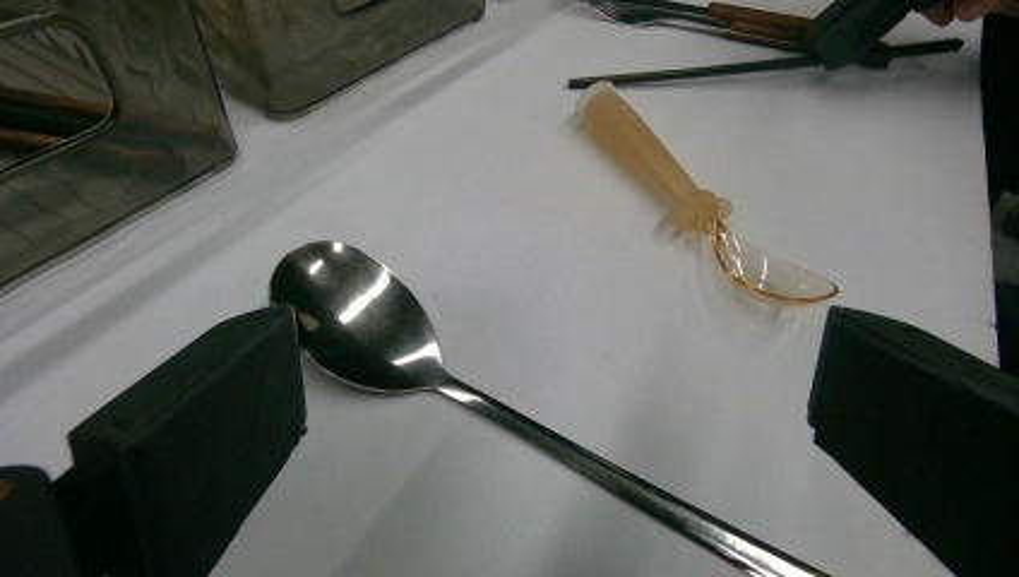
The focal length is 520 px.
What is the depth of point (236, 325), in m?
0.075
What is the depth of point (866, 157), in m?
0.247
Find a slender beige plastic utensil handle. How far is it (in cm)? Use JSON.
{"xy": [621, 133], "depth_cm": 21.7}
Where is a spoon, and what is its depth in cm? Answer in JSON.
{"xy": [765, 275], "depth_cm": 18.8}
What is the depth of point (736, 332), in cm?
16.9
